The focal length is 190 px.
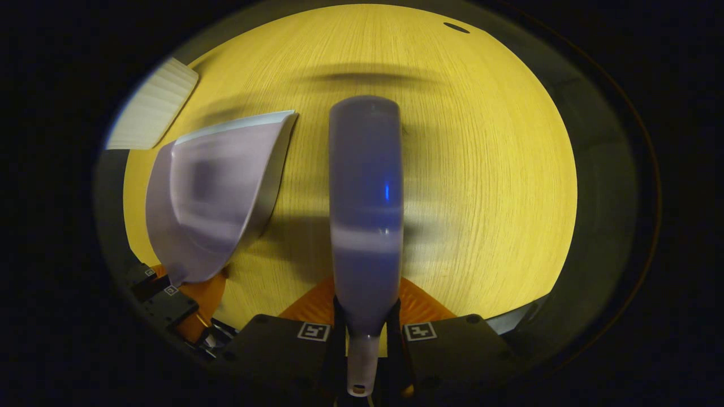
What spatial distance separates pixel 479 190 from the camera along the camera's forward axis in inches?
6.67

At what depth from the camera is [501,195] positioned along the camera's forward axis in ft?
0.555

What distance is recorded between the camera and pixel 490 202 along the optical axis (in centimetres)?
17.1

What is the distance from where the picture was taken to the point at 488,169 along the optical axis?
6.53 inches

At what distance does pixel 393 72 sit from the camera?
0.504ft
